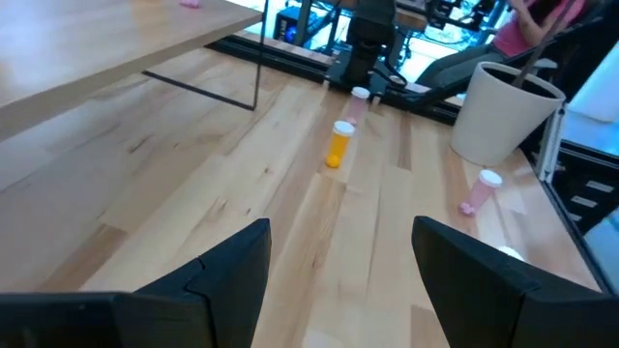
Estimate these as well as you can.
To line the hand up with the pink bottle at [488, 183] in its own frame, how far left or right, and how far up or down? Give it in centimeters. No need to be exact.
Move 21 centimeters to the right and 8 centimeters down.
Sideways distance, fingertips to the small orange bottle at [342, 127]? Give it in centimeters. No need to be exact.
That's 3 centimeters to the right.
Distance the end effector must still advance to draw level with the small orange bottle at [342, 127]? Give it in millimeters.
About 302 millimeters, forward only.
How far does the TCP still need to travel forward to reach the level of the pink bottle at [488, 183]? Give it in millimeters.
Approx. 262 millimeters.
